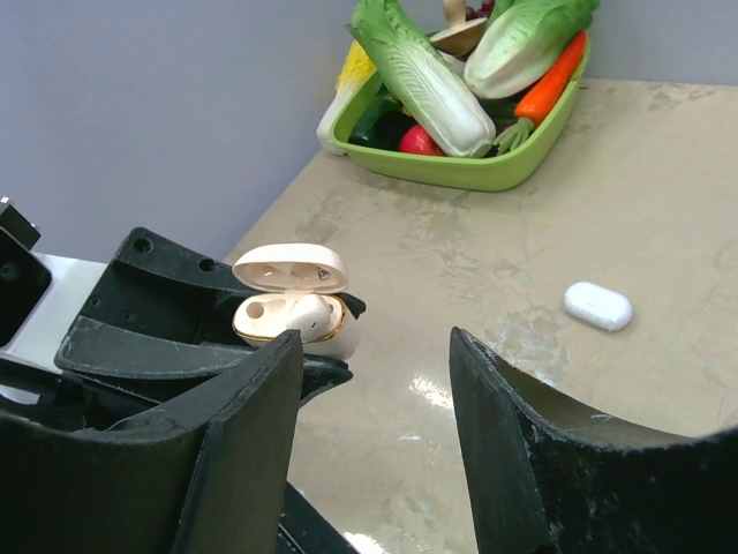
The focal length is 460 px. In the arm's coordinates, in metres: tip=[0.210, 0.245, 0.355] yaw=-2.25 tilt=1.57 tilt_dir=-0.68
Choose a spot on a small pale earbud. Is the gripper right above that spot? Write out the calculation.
Small pale earbud: pixel (308, 316)
Spot straight below the gripper: (534, 533)
Offset right in the image ~ -0.030 m
Offset up in the image ~ 0.022 m
Image right, in the arm's axes = (cos(yaw), sin(yaw)) = (cos(-2.25), sin(-2.25)) = (-0.628, -0.778)
Image up, in the arm's axes = (-sin(yaw), cos(yaw)) = (0.778, -0.628)
Move = offset right * image right + offset up * image up = -0.030 * (-0.628, -0.778) + 0.022 * (0.778, -0.628) = (0.036, 0.010) m
New position = tip + move = (0.210, 0.245) + (0.036, 0.010) = (0.246, 0.255) m
Distance to move = sqrt(0.036**2 + 0.010**2) = 0.037 m
Lined up (within 0.02 m)? 0.037 >= 0.02, so no
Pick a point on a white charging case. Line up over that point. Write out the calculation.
White charging case: pixel (291, 271)
Spot straight below the gripper: (534, 533)
Offset right in the image ~ -0.040 m
Offset up in the image ~ 0.045 m
Image right, in the arm's axes = (cos(yaw), sin(yaw)) = (cos(-2.25), sin(-2.25)) = (-0.628, -0.778)
Image up, in the arm's axes = (-sin(yaw), cos(yaw)) = (0.778, -0.628)
Move = offset right * image right + offset up * image up = -0.040 * (-0.628, -0.778) + 0.045 * (0.778, -0.628) = (0.060, 0.003) m
New position = tip + move = (0.210, 0.245) + (0.060, 0.003) = (0.270, 0.248) m
Distance to move = sqrt(0.060**2 + 0.003**2) = 0.060 m
Already lined up (within 0.02 m)? 0.060 >= 0.02, so no
